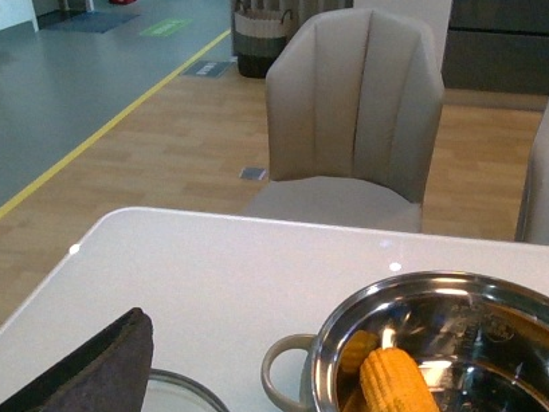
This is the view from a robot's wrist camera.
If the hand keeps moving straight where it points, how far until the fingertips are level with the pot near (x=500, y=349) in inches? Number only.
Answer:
10.4
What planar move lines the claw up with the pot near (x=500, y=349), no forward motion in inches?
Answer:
5.7 to the right, 10.1 down
